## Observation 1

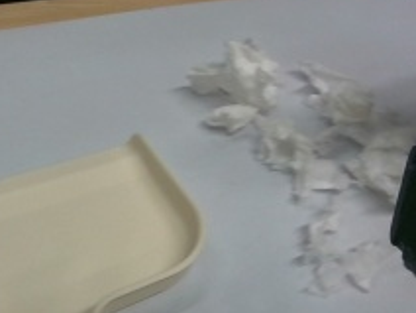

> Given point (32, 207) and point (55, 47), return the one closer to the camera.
I'd say point (32, 207).
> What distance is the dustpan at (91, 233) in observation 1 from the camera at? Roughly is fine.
I'd estimate 0.22 m.
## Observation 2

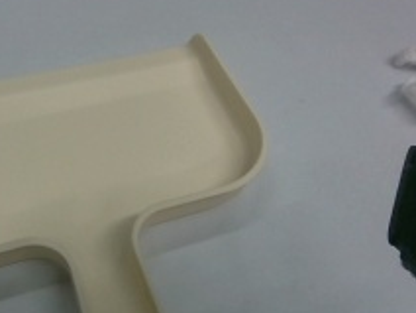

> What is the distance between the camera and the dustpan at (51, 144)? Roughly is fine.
0.19 m from the camera.
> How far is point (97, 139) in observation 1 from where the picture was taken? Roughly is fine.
Point (97, 139) in observation 1 sits about 0.28 m away.
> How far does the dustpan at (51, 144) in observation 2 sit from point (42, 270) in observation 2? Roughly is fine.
0.06 m
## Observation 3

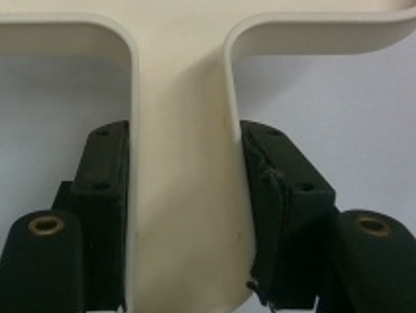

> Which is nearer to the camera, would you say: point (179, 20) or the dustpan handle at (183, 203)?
The dustpan handle at (183, 203) is the nearer one.
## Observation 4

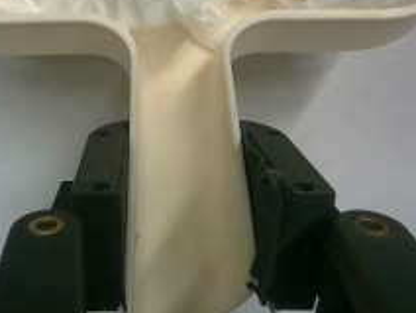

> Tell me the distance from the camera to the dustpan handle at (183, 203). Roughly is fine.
Close to 0.10 m.
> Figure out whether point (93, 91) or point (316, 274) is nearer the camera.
I'd say point (316, 274).
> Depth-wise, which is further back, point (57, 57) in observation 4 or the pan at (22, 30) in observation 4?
point (57, 57) in observation 4
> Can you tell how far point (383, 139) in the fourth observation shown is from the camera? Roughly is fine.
Estimated at 0.18 m.
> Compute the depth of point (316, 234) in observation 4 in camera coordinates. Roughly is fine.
Roughly 0.07 m.
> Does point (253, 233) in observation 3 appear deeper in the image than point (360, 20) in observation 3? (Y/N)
N
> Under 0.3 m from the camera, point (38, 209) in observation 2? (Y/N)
Y
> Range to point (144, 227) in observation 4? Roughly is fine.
Looks like 0.09 m.
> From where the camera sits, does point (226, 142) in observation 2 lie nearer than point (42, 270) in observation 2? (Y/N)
N
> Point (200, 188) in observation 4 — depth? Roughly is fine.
0.10 m or so.
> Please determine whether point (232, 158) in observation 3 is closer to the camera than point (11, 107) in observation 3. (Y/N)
Y
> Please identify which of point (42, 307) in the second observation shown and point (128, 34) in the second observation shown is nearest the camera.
Point (42, 307) in the second observation shown is nearer.
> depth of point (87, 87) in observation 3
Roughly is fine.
The depth is 0.21 m.
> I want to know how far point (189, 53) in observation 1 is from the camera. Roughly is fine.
Point (189, 53) in observation 1 sits about 0.38 m away.
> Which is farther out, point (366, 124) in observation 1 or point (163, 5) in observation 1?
Point (163, 5) in observation 1 is the more distant one.
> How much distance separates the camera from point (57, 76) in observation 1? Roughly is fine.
The depth is 0.32 m.
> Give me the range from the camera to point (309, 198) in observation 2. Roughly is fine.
Depth: 0.21 m.
